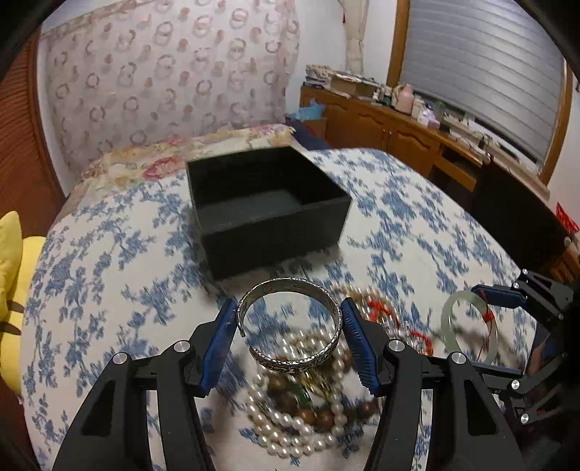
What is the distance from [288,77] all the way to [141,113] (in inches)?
54.16

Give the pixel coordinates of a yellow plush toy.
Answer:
[10, 289]

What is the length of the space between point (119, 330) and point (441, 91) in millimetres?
2061

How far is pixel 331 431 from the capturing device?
3.84 inches

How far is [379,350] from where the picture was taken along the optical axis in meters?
0.075

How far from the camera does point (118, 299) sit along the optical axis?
0.505ft

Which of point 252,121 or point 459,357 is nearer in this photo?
point 459,357

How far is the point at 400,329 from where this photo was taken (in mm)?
154

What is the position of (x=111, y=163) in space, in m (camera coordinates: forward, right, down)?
(0.850, -0.954, -0.445)

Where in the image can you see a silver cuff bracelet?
[290, 286]

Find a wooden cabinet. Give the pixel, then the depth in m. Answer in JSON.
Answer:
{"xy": [398, 137], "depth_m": 1.210}

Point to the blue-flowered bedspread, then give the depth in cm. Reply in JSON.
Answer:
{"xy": [109, 289], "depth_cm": 15.8}

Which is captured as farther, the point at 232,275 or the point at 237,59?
the point at 237,59

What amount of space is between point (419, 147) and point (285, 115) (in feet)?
4.558

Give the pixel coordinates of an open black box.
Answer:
[268, 209]

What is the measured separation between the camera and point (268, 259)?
0.190 meters

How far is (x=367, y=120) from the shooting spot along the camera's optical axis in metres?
1.373

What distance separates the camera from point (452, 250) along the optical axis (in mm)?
237

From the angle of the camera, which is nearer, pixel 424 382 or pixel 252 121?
pixel 424 382

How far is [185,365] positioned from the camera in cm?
6.7

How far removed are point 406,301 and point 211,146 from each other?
118.2 centimetres

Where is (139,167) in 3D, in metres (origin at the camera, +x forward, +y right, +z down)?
(0.903, -0.770, -0.407)
